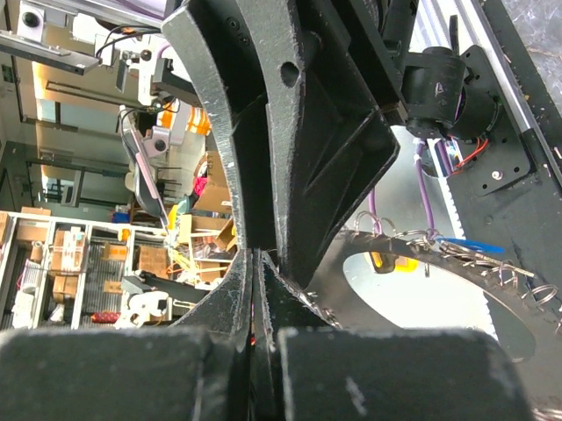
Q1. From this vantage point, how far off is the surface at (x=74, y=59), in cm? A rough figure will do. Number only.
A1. 57

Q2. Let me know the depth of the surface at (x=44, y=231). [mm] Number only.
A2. 3220

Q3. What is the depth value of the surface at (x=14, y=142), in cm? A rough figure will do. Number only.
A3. 471

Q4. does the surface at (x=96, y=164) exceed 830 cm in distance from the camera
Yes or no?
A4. no

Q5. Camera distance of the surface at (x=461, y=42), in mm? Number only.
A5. 545

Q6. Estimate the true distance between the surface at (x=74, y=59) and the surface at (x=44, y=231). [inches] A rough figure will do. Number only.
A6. 127

